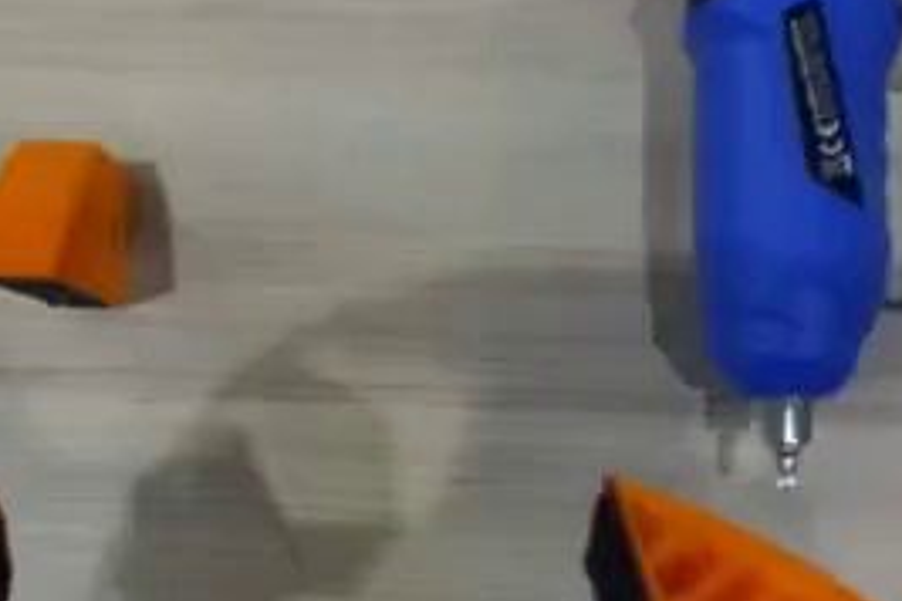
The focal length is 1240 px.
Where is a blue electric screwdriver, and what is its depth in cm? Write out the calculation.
Location: (798, 11)
Endpoints: (697, 178), (883, 178)
Span in the image = 883 - 697 = 186 px
True span ~ 4.4 cm
Depth = focal length * true span / span in the image = 1240 * 4.4 / 186 = 29.3 cm
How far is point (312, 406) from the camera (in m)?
0.35
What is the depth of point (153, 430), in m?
0.35
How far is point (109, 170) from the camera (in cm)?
31.0
